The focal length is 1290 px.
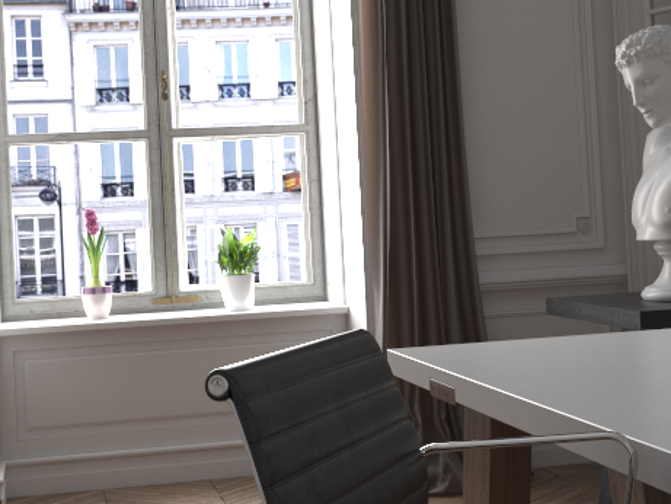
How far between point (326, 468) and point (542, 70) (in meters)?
4.01

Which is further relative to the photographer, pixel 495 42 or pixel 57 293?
pixel 57 293

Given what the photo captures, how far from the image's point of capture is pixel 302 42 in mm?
5842

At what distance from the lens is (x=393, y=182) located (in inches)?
203

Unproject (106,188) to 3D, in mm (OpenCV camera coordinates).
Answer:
(-1518, -422, 8503)

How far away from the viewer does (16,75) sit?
8.32 m

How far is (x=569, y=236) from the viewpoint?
5442 millimetres

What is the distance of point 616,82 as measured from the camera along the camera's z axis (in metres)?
5.48

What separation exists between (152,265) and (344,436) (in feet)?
13.9

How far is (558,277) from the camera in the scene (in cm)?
537

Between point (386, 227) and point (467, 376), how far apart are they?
97.0 inches

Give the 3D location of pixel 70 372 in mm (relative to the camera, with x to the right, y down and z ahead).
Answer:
(-1097, 495, 5339)

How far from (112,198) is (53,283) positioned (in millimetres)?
677

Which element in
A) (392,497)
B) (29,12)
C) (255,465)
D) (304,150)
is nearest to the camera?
(255,465)

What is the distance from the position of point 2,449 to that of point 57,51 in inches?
150

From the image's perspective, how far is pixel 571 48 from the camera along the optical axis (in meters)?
5.43

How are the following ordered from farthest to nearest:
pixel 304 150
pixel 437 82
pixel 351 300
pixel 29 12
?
pixel 29 12, pixel 304 150, pixel 351 300, pixel 437 82

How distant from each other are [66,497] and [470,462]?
278 centimetres

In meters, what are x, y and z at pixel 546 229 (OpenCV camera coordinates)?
(0.88, -0.10, 5.42)

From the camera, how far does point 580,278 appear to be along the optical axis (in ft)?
17.7

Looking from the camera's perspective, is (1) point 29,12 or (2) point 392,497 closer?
(2) point 392,497

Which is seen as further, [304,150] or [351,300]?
[304,150]

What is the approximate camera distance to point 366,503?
170cm
